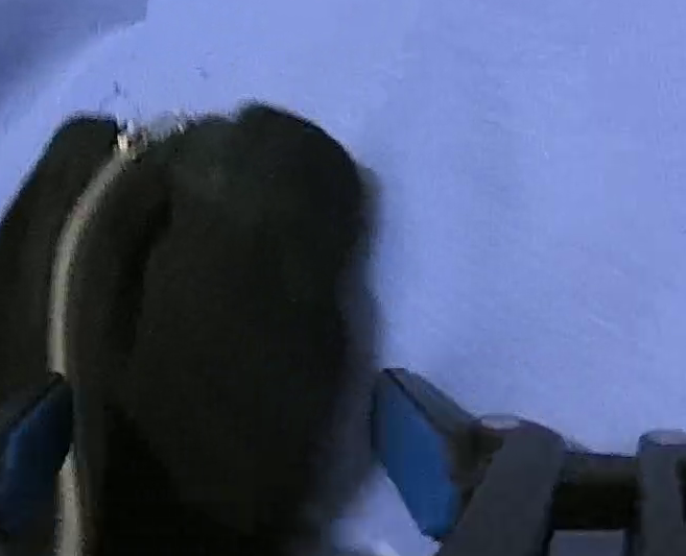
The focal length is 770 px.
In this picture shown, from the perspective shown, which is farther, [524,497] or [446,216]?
[446,216]

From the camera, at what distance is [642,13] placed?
14.7 cm

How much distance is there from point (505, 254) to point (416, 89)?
4.9 centimetres

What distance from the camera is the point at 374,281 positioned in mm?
154

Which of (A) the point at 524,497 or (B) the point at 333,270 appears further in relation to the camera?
(B) the point at 333,270

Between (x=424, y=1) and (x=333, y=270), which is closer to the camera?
(x=333, y=270)

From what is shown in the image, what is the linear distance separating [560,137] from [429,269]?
0.037 metres

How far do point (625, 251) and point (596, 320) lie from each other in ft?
0.045

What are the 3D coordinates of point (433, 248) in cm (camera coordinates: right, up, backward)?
(1.8, 0.6, -15.6)

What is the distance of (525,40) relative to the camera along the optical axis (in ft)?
0.529

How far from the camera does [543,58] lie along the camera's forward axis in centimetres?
15.7

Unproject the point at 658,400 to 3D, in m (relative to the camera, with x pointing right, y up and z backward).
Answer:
(0.053, -0.021, -0.121)

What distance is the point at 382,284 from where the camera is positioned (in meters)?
0.154

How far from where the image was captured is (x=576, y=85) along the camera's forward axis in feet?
0.494

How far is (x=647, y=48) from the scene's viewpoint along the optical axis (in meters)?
0.144

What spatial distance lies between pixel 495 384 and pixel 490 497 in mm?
59

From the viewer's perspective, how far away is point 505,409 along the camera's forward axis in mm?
136
